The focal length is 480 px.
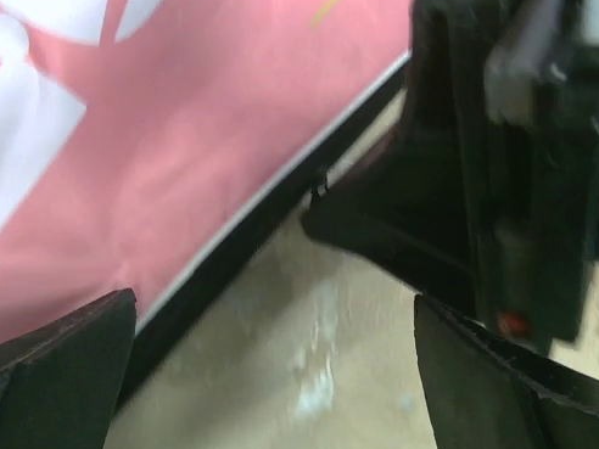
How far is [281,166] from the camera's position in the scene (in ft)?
0.61

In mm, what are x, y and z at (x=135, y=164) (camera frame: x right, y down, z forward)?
(-55, -20, 160)

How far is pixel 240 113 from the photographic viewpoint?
0.592 feet

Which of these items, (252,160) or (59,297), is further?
(252,160)

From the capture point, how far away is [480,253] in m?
0.11

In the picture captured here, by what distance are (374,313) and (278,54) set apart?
0.12m

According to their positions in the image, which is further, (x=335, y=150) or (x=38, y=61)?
(x=335, y=150)

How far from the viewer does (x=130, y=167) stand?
6.26 inches

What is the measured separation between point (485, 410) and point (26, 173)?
5.47 inches

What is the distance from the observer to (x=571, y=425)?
0.06 metres

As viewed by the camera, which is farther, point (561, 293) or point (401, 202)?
point (401, 202)

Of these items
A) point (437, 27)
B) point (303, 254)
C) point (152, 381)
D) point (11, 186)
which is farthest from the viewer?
point (303, 254)

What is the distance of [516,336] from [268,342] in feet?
0.31

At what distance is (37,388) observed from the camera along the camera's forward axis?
92mm

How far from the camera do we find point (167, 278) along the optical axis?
0.16 meters

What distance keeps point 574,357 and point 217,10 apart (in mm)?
268

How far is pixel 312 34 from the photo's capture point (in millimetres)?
197

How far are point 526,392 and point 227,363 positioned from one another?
120mm

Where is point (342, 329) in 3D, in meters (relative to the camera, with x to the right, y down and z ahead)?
(0.018, 0.044, 0.202)

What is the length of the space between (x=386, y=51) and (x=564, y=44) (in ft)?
0.50

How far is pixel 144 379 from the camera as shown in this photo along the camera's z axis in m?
0.16

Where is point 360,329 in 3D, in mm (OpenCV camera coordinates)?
(27, 45, 206)

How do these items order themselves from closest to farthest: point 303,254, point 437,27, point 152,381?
1. point 437,27
2. point 152,381
3. point 303,254
